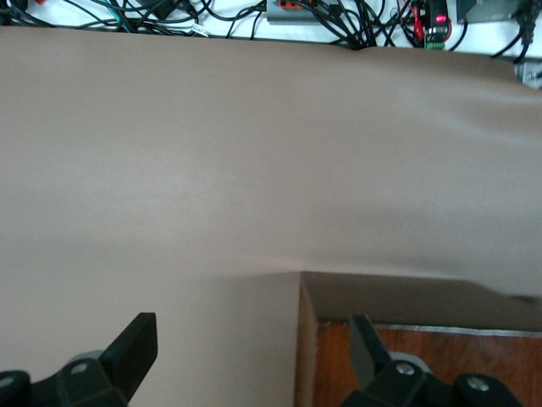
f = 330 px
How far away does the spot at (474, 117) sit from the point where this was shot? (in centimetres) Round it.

50 centimetres

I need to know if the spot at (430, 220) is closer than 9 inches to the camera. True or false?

False

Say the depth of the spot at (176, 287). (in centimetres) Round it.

51 centimetres

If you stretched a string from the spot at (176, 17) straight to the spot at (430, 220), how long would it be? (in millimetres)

506 millimetres

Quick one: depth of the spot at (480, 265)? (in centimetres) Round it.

50 centimetres

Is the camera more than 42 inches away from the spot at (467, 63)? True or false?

False

